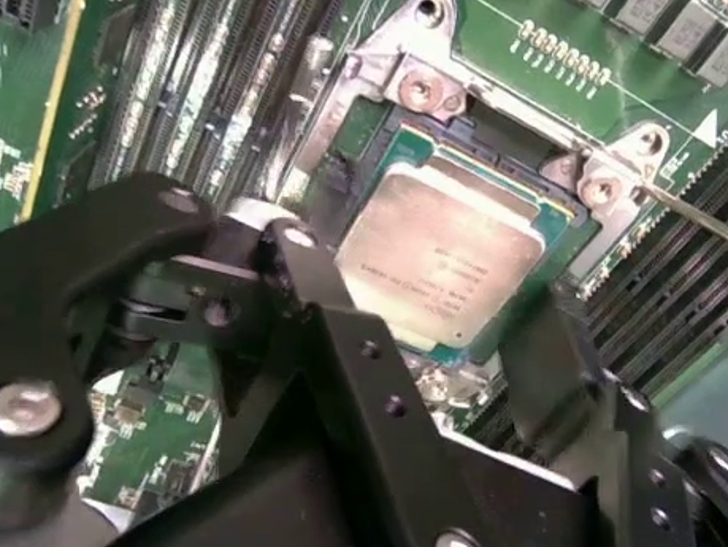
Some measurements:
### I want to know how far the cpu near (443, 259) is from the camera. (Unit: centimetres) A rough figure will do.
15 cm

### How far off is point (503, 78) from the cpu near (443, 259)? (Unit: centimetres) A rough figure will do.
4 cm

### What distance separates point (562, 393) from the camera? (Unit: centimetres) A rough figure will do.
13 cm

### What depth would a depth sensor at the camera report for point (233, 129)? (Unit: centimetres) A rough figure will do.
14 cm

### Range to point (503, 78)? (Unit: centimetres) A rough figure will do.
13 cm

### For this image, determine the depth of point (34, 111). (Unit: centimetres) A rough figure will do.
14 cm

### Where along the depth axis is point (663, 156), counting from the camera? (Unit: centimetres) A rough figure will do.
14 cm

